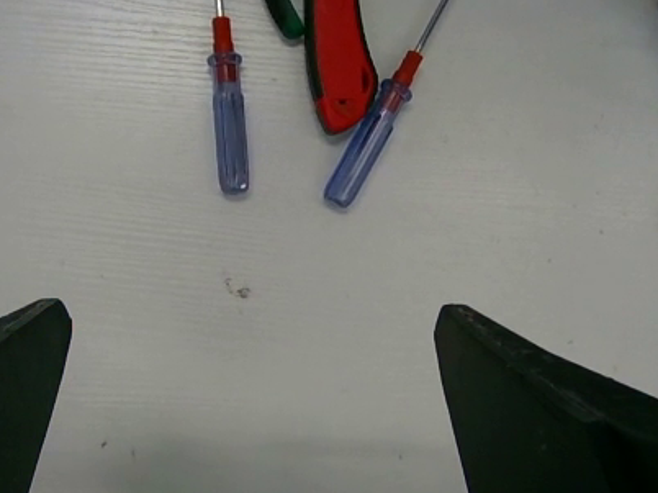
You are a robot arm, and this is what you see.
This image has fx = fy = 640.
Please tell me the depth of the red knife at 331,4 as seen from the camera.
Roughly 37 cm
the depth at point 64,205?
Roughly 36 cm
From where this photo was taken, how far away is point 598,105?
Roughly 42 cm
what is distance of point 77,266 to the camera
Roughly 36 cm
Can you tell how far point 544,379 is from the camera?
Roughly 10 cm
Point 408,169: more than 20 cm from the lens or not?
Yes
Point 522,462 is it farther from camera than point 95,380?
No
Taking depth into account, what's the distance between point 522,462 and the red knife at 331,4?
Roughly 32 cm
